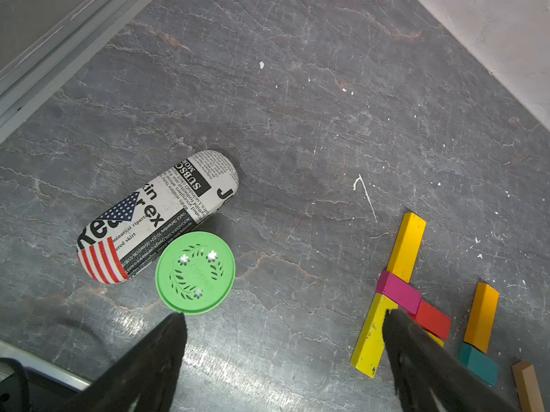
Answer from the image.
* **depth order the surface at (442, 361) vs the surface at (234, 205) - farther:** surface at (234, 205)
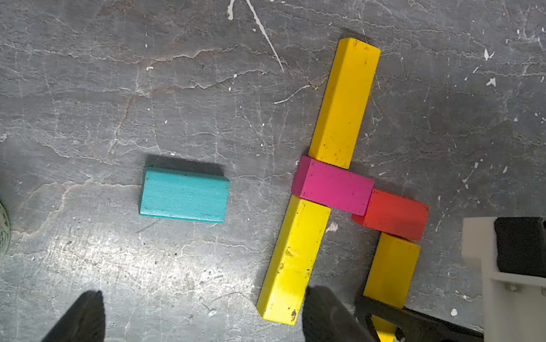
* **depth order the surface at (99, 40) vs the surface at (479, 161) - farther:** surface at (479, 161)
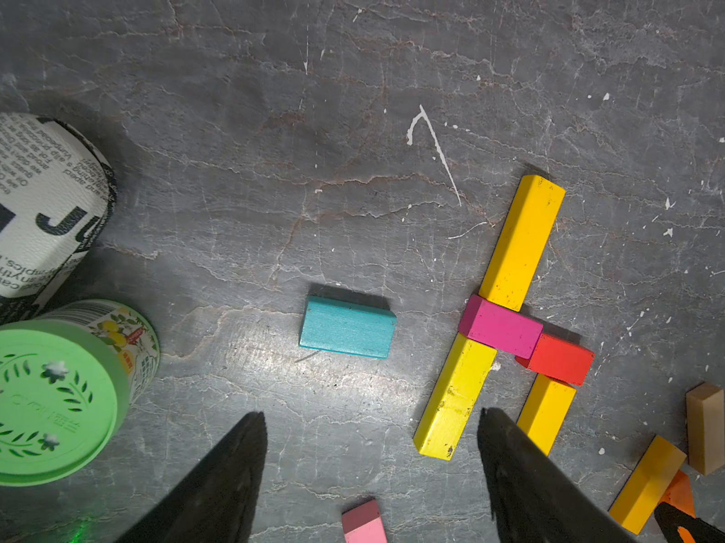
* **depth order the surface at (616, 97) vs the surface at (45, 107) - farther:** surface at (616, 97)
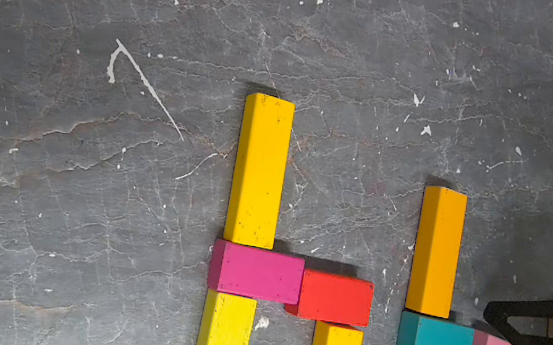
* **depth order the surface at (356, 288) vs the surface at (409, 70) - farther:** surface at (409, 70)
